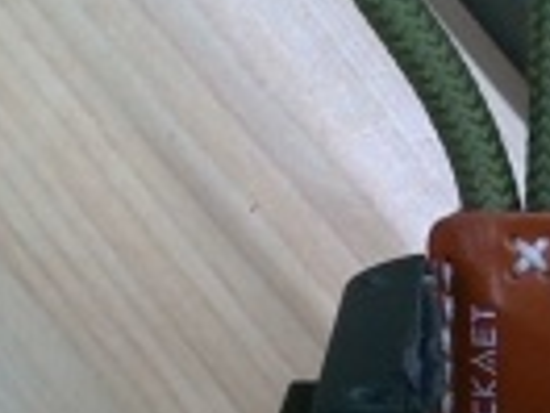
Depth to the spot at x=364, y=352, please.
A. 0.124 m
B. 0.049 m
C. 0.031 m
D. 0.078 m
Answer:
D.
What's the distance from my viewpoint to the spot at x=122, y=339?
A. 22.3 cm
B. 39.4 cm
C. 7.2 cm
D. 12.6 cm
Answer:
A.
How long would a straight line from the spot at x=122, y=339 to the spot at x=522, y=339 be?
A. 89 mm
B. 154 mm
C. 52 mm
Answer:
B.
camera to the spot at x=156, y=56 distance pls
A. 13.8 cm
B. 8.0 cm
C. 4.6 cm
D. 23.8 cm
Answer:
D.
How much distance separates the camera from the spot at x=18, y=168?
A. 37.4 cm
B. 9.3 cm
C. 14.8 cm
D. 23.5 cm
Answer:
D.
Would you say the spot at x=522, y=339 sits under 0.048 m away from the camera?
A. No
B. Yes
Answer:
A.
